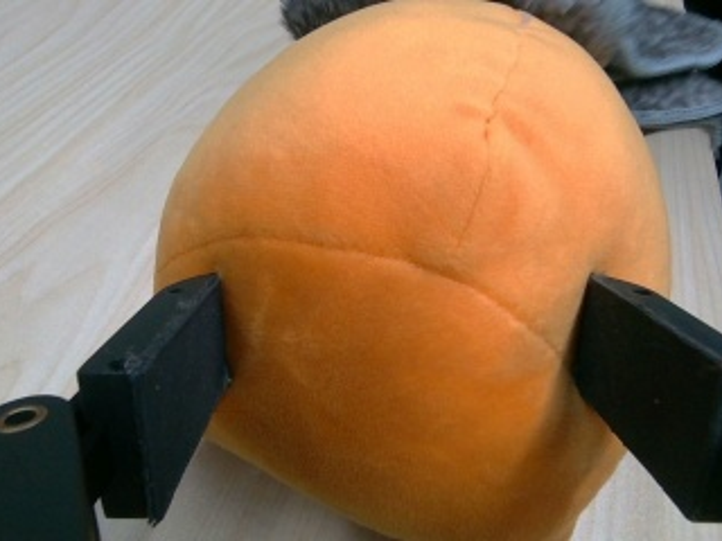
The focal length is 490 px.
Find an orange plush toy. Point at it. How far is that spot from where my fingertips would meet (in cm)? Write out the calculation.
Where the fingertips would meet: pixel (398, 303), depth ≈ 11.4 cm
Orange plush toy: pixel (414, 185), depth ≈ 8.1 cm
Ahead = object depth - fingertip depth = 8.1 - 11.4 = -3.3 cm
Right of the fingertips ≈ 0.0 cm
Down from the fingertips ≈ -2.1 cm
Total distance = √(ahead² + right² + down²) = √((-3.3)² + 0.0² + (-2.1)²) = 3.9 cm
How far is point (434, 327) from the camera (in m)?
0.080
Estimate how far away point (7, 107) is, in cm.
22.3
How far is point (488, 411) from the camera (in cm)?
8.3
